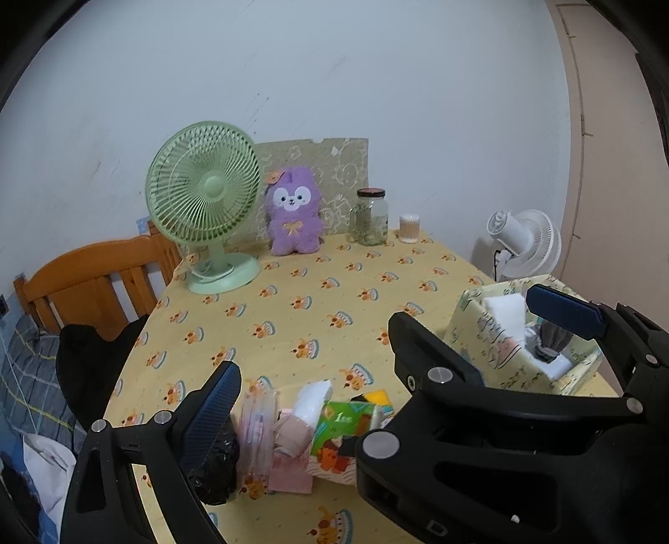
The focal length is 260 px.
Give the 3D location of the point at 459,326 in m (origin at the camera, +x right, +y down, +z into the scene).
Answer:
(0.138, 0.038, 0.267)

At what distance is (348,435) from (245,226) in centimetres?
61.7

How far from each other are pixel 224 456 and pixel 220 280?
1.240 ft

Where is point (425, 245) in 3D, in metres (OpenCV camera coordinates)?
(0.234, -0.125, 0.647)

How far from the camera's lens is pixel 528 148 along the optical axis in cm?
69.4

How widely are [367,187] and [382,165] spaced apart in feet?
0.261

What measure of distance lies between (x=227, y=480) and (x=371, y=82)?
83.3 centimetres

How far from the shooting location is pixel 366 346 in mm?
338

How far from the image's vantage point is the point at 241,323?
0.388m

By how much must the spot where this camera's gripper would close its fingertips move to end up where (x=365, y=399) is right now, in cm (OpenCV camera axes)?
(2.7, 6.9, 10.6)

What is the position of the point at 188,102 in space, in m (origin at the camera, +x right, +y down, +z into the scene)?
(-0.381, -0.486, 0.438)

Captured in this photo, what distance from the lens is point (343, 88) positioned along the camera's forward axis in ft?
1.710

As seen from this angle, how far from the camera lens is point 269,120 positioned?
530mm

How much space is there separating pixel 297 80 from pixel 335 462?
749 millimetres

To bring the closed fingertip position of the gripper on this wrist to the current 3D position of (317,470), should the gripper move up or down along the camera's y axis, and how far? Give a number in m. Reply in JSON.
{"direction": "down", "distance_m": 0.109}

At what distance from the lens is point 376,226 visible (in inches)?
24.59

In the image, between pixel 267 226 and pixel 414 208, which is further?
pixel 414 208

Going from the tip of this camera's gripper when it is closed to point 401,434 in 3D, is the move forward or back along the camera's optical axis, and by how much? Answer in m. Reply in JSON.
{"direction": "back", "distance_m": 0.078}

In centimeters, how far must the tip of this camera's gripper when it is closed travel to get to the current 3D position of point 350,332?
23.5

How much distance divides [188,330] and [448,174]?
2.675ft

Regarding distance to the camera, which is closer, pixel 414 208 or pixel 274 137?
pixel 274 137

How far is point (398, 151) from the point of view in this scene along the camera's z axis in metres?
0.642

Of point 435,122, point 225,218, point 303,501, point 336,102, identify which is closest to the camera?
point 303,501

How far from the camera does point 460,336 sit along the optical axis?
10.46 inches

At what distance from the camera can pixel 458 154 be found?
2.215ft

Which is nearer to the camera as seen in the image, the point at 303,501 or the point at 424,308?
the point at 303,501

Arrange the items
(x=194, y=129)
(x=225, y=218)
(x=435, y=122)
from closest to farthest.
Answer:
(x=194, y=129) < (x=225, y=218) < (x=435, y=122)
